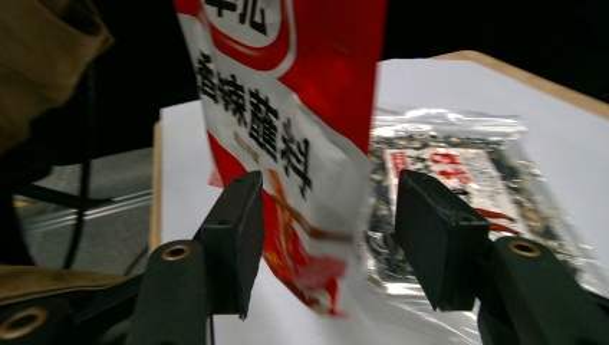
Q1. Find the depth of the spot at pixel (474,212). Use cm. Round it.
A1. 7 cm

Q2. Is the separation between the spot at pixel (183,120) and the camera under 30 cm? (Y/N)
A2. N

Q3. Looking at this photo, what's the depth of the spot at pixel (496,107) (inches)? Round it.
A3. 16 in

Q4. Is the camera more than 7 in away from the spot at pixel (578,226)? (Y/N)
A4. Y

